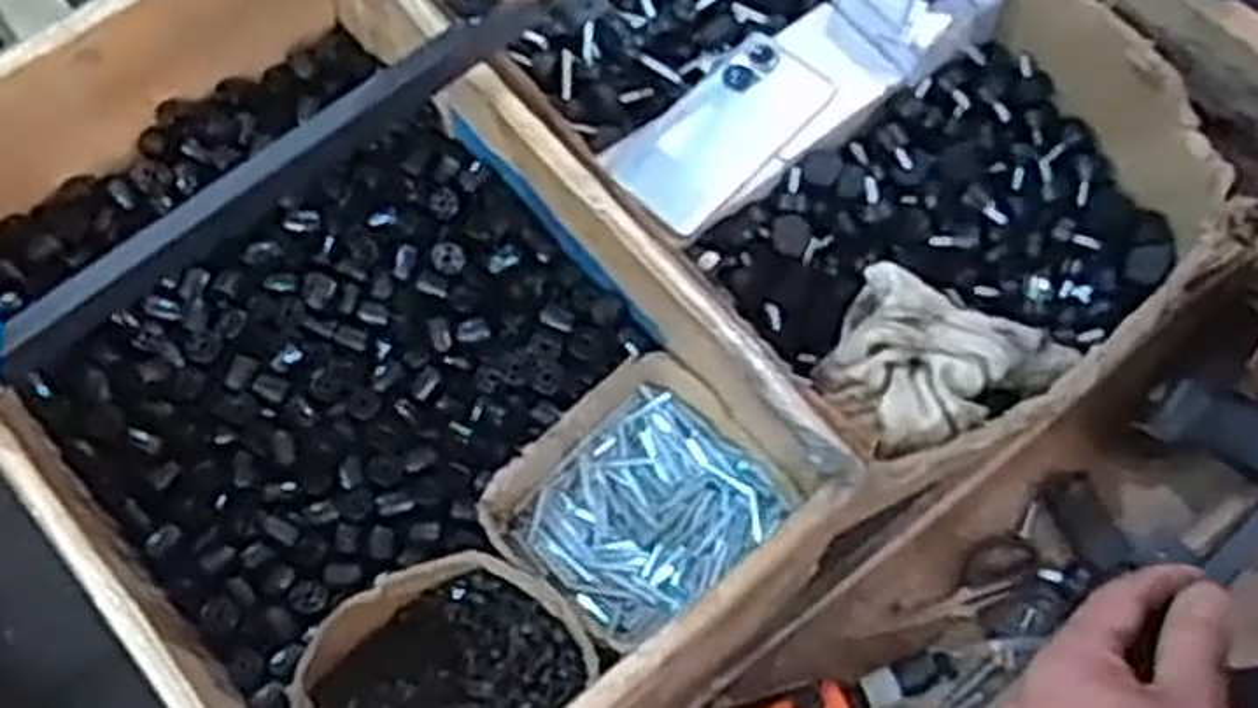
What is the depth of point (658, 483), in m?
0.776
